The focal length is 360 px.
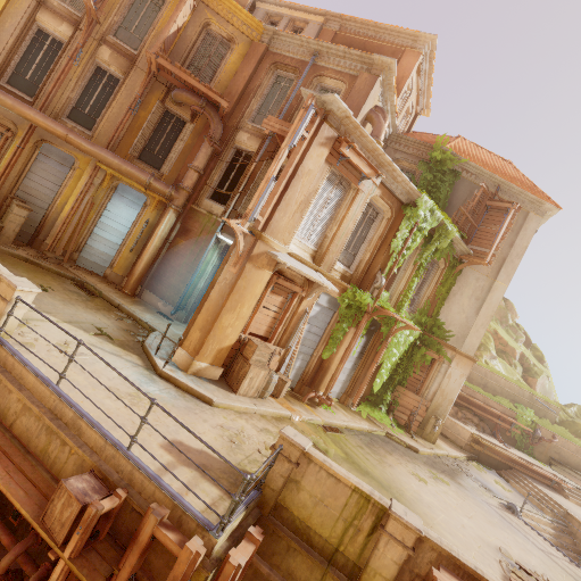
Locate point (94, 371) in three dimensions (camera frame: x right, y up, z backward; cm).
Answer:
(-440, -178, -853)

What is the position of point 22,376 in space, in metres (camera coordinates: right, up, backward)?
(-5.16, -1.63, -7.33)

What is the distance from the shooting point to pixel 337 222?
12655 millimetres

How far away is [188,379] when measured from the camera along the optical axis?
10.3m

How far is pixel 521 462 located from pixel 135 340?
64.8 feet

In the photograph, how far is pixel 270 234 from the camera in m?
10.8

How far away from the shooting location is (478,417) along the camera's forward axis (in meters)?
22.1

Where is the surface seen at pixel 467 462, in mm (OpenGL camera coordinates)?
(8924, -8524, -18675)

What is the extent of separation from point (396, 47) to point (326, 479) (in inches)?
741

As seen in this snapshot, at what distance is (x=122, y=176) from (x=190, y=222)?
124 inches

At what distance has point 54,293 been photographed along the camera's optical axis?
11.7 metres

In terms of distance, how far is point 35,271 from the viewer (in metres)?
12.8

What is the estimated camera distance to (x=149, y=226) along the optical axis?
15825 millimetres

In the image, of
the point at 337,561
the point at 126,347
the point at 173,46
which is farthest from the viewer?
the point at 173,46

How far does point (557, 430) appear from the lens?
77.0 ft

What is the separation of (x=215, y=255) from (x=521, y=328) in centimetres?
3482

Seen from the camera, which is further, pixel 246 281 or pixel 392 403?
pixel 392 403

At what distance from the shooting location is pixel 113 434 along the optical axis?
6.78 meters

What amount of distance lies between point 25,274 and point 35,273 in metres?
0.59

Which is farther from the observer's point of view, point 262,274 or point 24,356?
point 262,274

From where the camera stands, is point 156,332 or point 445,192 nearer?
point 156,332

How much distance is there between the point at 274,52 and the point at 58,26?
845 cm

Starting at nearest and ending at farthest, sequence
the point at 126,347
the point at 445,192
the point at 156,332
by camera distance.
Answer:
1. the point at 126,347
2. the point at 156,332
3. the point at 445,192
